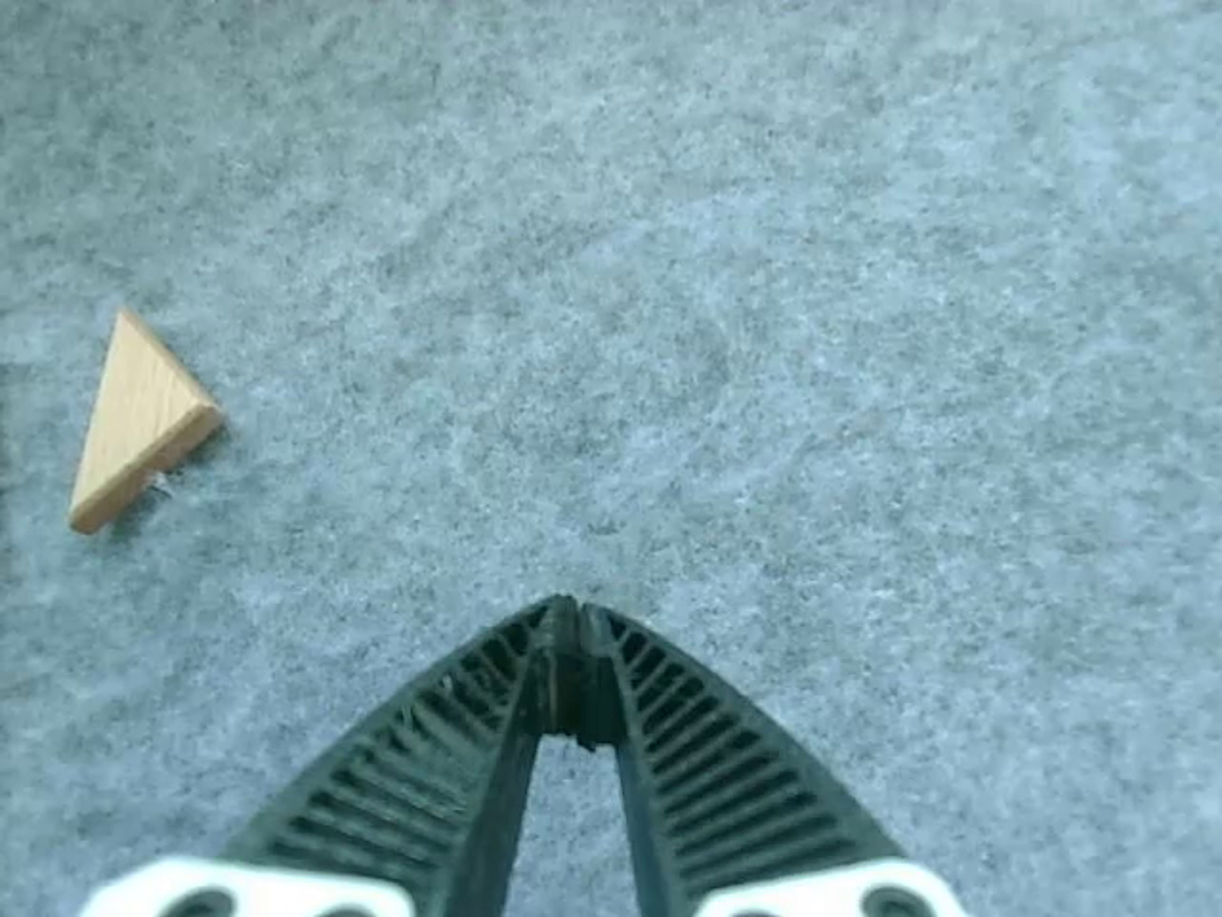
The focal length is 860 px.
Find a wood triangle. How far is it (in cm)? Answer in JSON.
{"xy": [140, 419], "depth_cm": 17.0}
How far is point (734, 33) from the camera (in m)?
0.196
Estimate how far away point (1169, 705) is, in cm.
13.9
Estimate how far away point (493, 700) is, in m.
0.102
